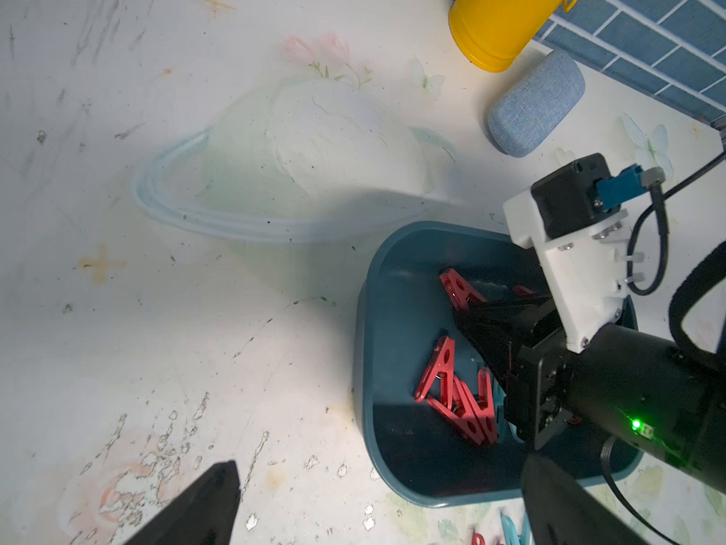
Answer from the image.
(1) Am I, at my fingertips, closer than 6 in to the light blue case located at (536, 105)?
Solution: Nope.
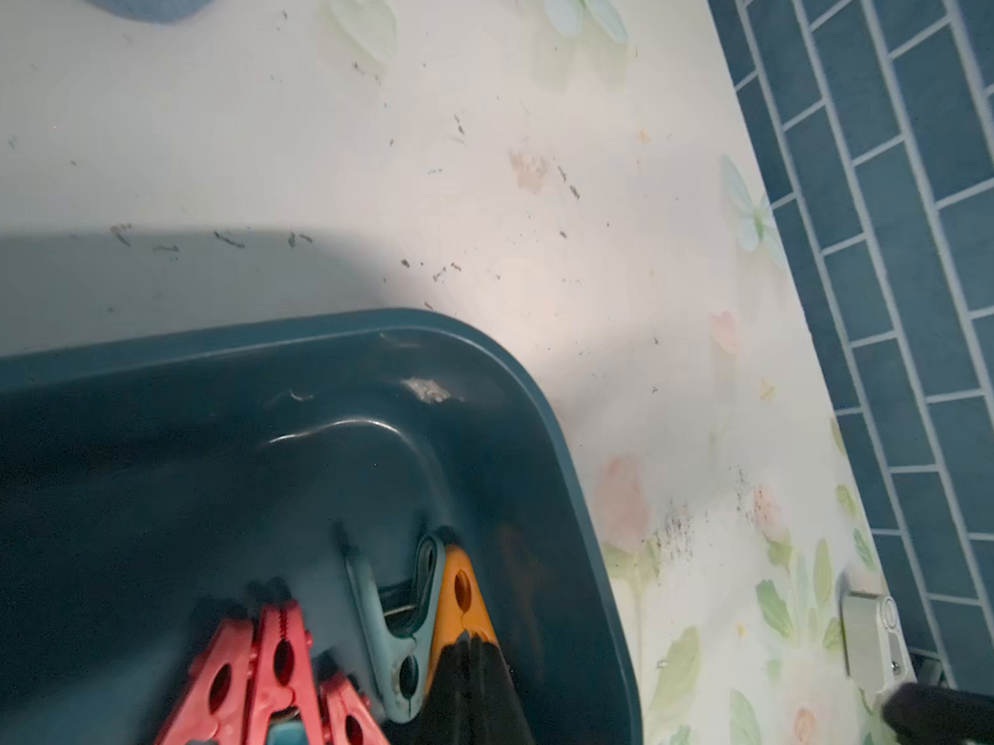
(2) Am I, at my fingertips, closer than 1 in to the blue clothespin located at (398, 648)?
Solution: Nope.
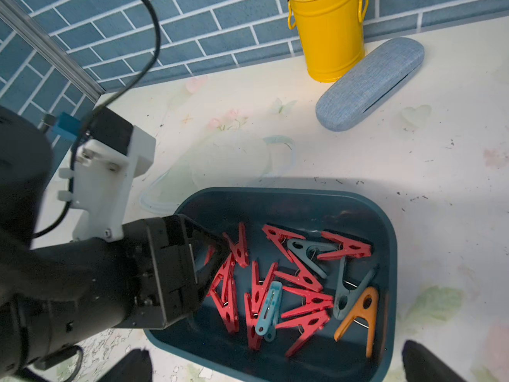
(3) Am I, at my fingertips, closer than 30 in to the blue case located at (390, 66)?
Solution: Yep.
